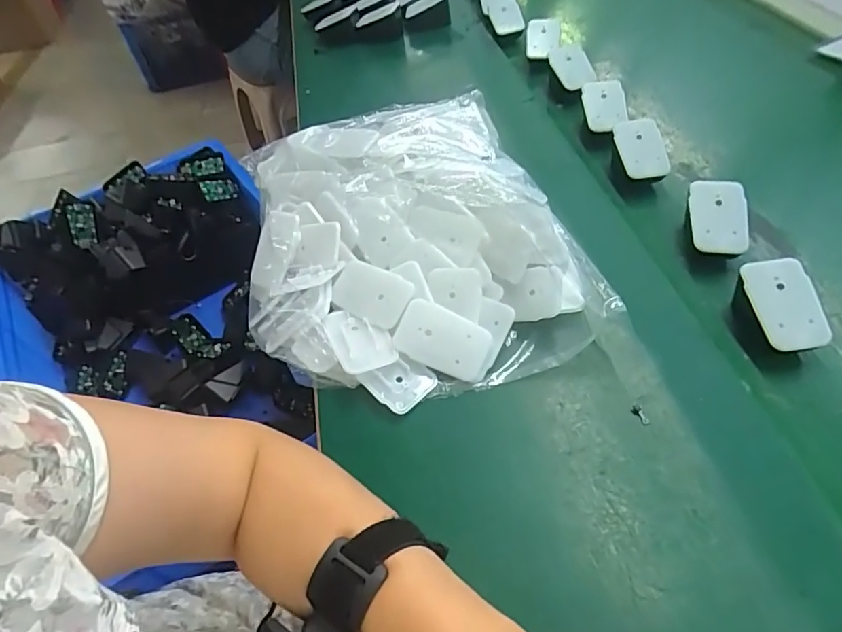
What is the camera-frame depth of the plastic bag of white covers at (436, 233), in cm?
46.4
